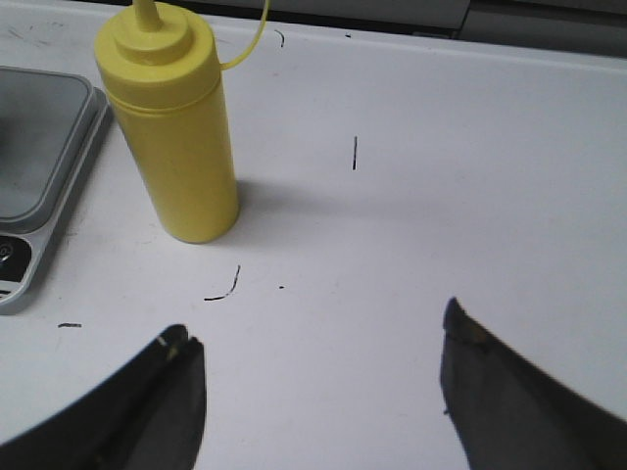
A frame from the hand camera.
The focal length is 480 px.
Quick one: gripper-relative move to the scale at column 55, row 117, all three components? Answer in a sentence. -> Move 205 mm to the left, 15 mm up and 287 mm forward.
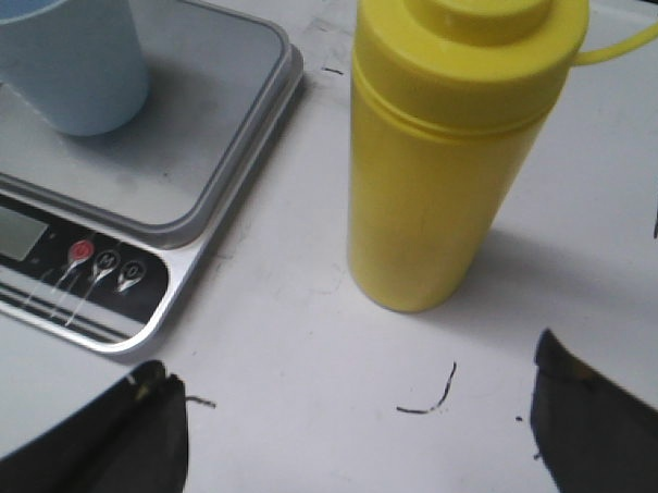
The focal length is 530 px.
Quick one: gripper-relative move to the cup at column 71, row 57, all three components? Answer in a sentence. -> Move 116 mm to the left, 67 mm up and 136 mm forward.
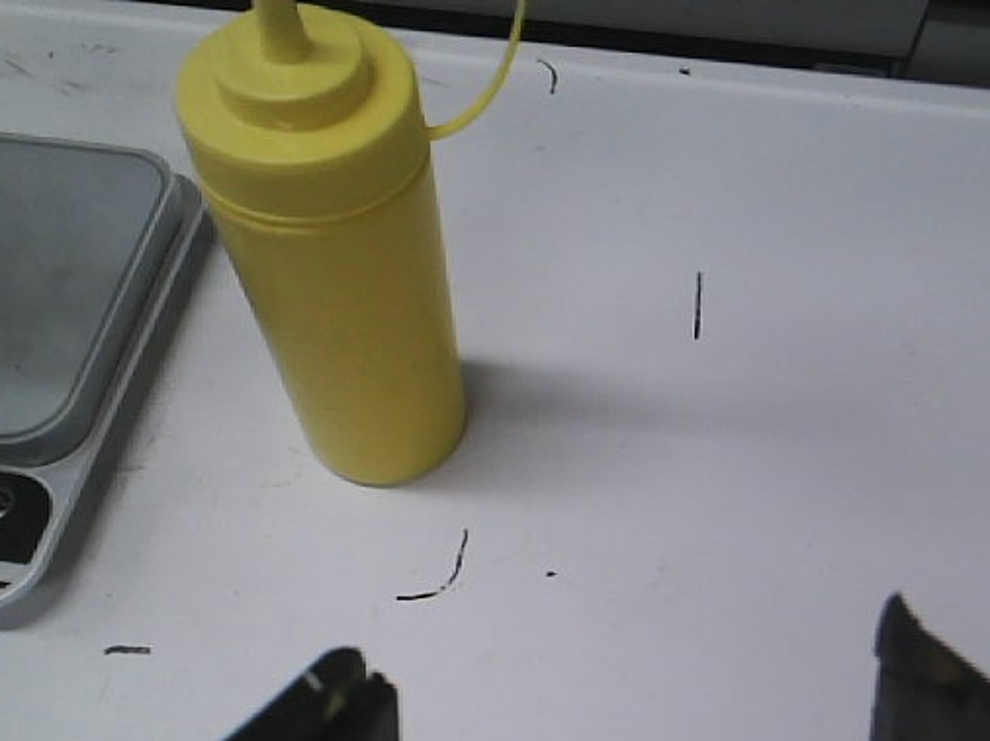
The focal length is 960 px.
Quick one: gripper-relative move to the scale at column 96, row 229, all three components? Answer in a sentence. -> Move 207 mm to the left, 17 mm up and 289 mm forward.
